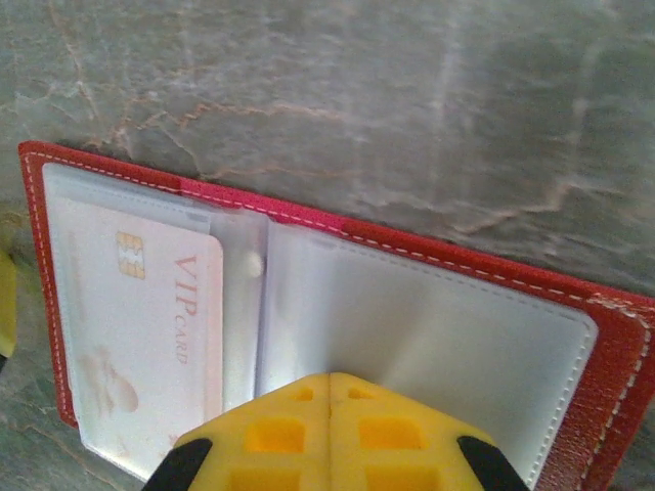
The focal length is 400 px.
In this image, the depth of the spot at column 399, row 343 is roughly 0.085 m.
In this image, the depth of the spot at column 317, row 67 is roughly 0.077 m.
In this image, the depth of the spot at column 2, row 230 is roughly 0.142 m.
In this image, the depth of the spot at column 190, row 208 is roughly 0.097 m.
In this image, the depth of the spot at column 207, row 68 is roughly 0.088 m.
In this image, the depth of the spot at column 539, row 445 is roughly 0.079 m.
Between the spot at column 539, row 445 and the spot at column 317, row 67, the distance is 0.087 m.
